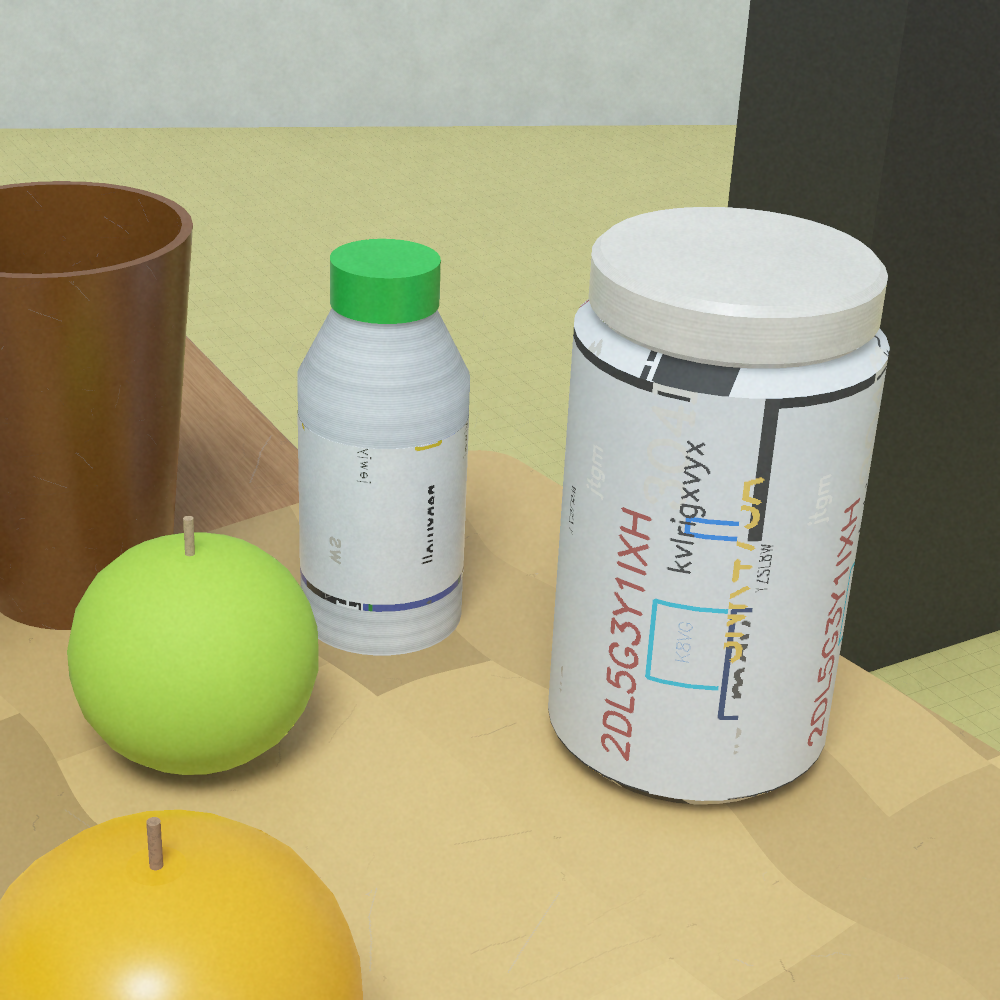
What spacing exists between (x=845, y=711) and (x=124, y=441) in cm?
21.5

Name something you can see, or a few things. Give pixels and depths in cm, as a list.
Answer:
- bottle [383,455]: 46.9 cm
- jar [713,497]: 39.7 cm

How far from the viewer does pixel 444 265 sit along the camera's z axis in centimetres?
263.3

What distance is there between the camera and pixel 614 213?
287.7 cm

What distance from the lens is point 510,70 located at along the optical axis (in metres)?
3.244

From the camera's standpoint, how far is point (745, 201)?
62.26 inches

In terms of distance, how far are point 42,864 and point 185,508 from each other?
260 mm

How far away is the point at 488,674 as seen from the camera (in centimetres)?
49.4

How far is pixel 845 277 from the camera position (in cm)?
39.7

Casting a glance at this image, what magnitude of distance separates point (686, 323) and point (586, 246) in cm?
238.0

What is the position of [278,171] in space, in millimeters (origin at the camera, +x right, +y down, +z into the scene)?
(-384, -569, 2996)

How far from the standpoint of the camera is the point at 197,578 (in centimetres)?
42.4

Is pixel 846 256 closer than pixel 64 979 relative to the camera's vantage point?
No

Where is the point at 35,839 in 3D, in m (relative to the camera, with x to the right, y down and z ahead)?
(-0.114, 0.083, 0.423)

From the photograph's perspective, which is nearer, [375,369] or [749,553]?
[749,553]

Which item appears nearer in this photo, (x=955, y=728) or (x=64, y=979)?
(x=64, y=979)

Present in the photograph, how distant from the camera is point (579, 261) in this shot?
105.23 inches

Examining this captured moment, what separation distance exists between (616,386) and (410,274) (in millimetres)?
85
